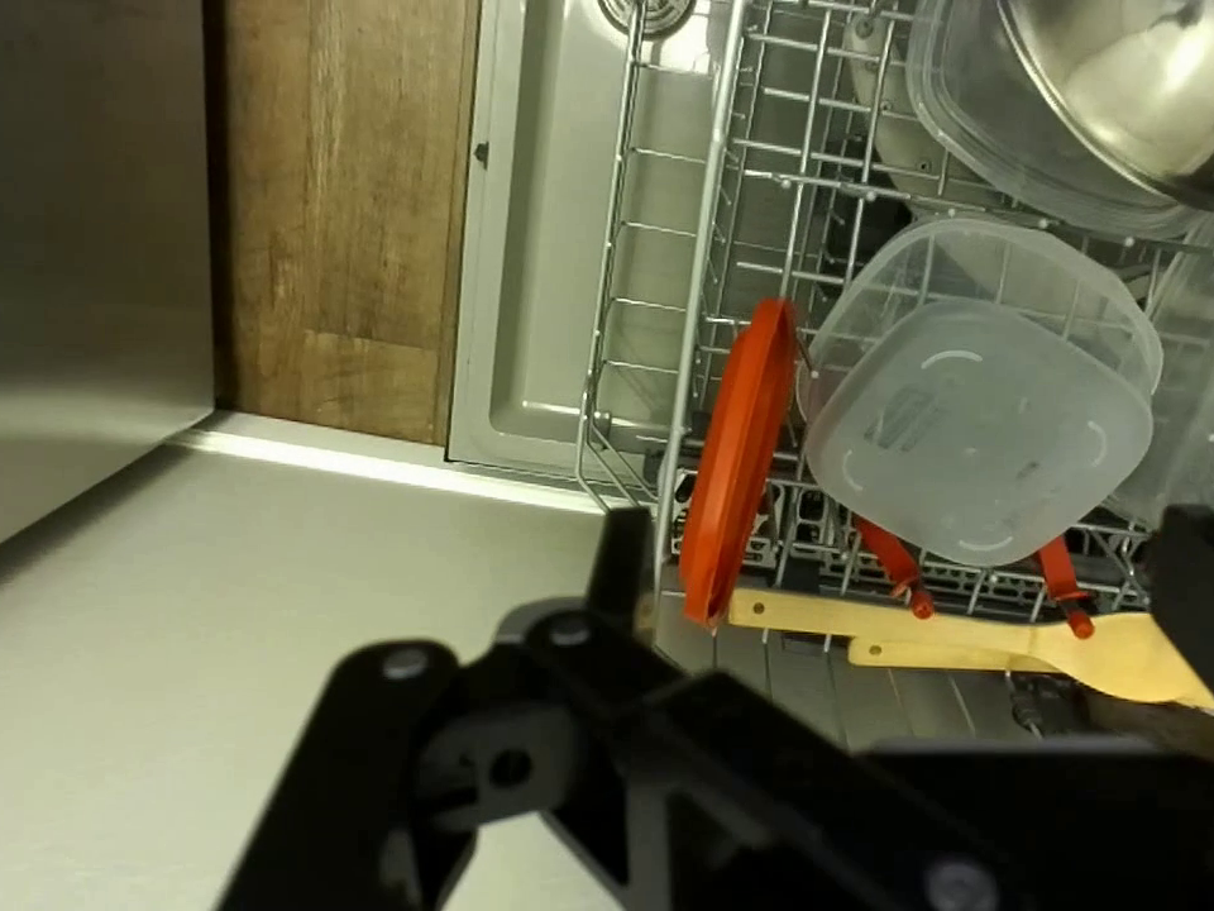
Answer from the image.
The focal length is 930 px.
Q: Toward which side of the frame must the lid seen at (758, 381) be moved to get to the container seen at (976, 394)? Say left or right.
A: right
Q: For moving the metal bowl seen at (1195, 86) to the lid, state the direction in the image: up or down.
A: down
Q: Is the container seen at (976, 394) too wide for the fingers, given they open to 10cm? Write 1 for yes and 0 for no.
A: 1
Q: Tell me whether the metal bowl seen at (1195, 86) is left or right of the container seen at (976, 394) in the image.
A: right
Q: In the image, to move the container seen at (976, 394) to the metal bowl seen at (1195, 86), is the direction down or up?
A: up
